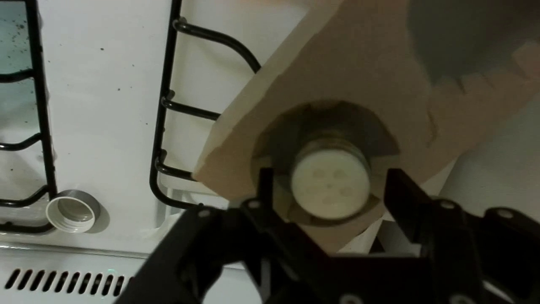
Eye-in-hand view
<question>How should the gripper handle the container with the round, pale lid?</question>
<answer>It should grasp the container gently by its sides and lift it straight out of the surrounding brown material.</answer>
<question>Find the depth of point (x=278, y=77).</question>
<answer>152 millimeters.</answer>
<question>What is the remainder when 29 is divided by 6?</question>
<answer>5</answer>
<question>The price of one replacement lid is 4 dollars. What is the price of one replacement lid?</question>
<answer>4 dollars</answer>
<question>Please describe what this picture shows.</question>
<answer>A black gripper is positioned near a round, pale-lidded container surrounded by brown cardboard-like material, above a white stovetop with black metal grates.</answer>
<question>Can you tell me whether point (x=293, y=276) or the spot at (x=330, y=183) is closer to the camera?</question>
<answer>Point (x=293, y=276).</answer>
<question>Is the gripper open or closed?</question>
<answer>Open</answer>
